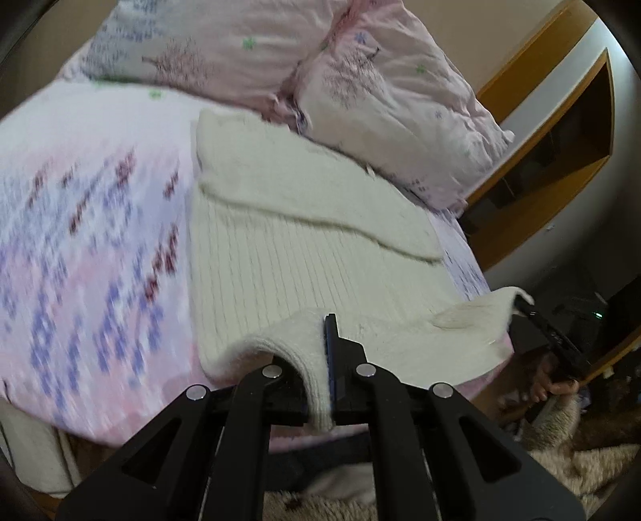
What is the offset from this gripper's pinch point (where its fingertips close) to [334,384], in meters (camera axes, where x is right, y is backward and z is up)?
(0.005, 0.056, -0.007)

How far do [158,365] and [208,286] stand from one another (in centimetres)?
6.4

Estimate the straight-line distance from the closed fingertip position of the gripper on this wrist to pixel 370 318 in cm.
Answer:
10.5

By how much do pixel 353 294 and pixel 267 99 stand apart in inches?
14.47

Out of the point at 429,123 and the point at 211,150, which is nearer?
the point at 211,150

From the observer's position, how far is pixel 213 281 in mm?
159

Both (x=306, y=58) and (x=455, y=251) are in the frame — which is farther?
(x=455, y=251)

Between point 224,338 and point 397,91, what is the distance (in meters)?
0.48

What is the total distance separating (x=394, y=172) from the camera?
1.663ft

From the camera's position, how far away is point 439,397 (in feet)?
0.20

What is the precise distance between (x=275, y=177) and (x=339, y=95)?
0.759 ft

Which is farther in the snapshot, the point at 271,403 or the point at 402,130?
the point at 402,130

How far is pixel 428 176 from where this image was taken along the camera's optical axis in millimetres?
511

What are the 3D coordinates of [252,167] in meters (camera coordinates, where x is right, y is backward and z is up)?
(-0.079, -0.262, 0.106)

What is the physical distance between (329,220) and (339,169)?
0.552 ft

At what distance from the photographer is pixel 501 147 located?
48.7 cm

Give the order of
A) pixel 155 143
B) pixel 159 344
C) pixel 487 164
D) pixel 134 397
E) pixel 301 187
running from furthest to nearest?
pixel 487 164 → pixel 301 187 → pixel 155 143 → pixel 159 344 → pixel 134 397

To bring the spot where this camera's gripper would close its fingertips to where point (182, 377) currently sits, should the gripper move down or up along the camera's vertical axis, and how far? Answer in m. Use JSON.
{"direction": "down", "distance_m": 0.036}

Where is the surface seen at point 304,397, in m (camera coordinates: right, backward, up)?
(-0.005, -0.071, -0.045)

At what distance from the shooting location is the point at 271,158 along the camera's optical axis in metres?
0.30

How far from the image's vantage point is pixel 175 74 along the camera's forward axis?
253mm

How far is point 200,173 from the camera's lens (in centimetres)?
21.4

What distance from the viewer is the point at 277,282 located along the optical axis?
19.2 centimetres

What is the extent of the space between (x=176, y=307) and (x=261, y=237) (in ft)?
0.33

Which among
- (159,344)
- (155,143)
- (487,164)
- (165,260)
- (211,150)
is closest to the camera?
(159,344)

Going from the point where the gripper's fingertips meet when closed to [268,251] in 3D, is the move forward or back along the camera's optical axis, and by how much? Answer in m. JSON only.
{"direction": "forward", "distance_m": 0.076}

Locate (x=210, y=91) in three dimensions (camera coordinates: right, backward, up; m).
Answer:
(-0.180, -0.305, 0.275)
